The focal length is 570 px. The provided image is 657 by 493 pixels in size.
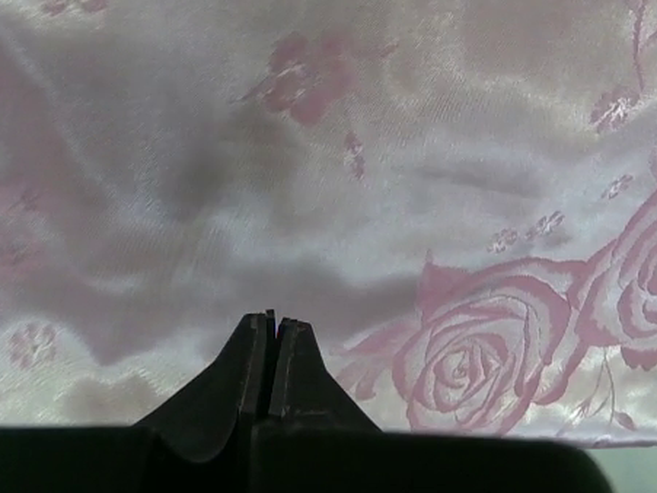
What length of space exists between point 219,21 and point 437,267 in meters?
0.113

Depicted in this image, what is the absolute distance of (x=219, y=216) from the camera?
15.8 cm

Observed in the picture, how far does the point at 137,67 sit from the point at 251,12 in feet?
0.091

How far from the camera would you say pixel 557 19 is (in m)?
0.152

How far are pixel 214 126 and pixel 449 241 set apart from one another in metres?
0.091

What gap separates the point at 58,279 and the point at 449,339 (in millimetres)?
146

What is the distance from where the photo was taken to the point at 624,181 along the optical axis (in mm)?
199

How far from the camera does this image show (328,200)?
0.549ft

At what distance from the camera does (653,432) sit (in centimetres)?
33.4

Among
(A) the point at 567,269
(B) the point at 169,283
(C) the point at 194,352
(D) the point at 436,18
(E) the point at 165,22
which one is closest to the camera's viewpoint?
(E) the point at 165,22

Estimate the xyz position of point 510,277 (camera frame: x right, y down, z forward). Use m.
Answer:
(0.067, 0.012, 0.216)

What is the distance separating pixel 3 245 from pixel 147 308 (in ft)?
0.148

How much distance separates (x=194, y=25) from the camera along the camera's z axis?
0.123 m

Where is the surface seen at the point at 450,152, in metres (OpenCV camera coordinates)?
(0.035, -0.027, 0.170)

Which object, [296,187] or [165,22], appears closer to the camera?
[165,22]

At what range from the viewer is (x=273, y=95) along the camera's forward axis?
14.0 cm

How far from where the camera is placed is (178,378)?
195 mm

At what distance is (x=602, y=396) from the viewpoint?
0.293 m

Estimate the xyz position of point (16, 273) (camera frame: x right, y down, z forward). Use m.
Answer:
(-0.083, 0.007, 0.147)

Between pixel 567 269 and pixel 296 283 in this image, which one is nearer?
pixel 296 283

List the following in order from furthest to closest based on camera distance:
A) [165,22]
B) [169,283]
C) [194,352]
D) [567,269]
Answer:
[567,269] > [194,352] > [169,283] > [165,22]

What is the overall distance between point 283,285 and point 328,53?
7.5 cm

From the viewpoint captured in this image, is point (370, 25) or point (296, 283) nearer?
point (370, 25)
